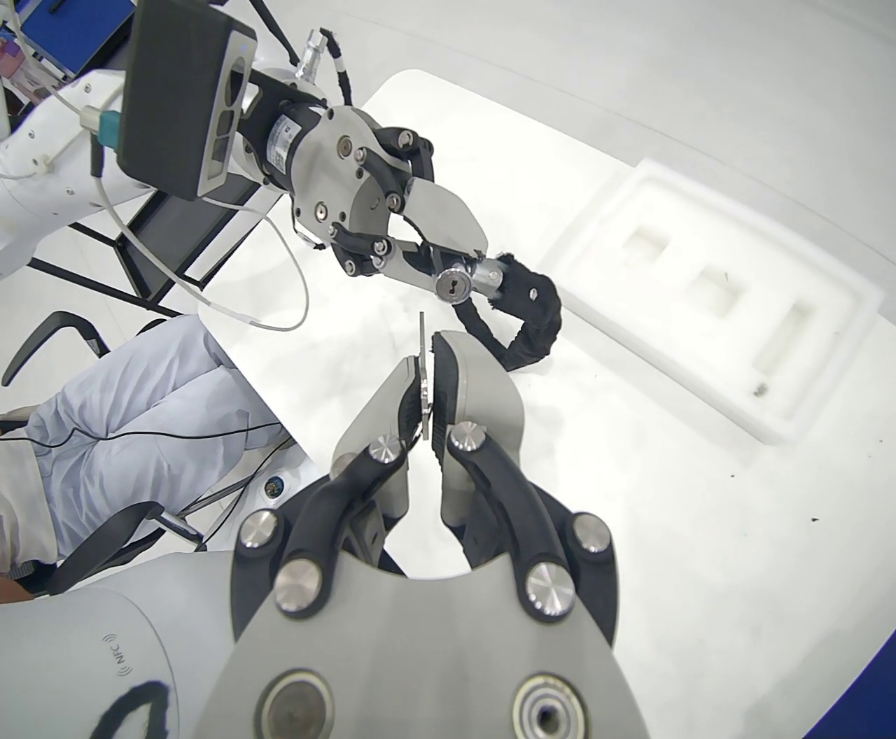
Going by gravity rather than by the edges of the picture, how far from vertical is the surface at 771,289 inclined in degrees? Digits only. 81
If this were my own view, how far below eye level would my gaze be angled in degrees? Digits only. 74
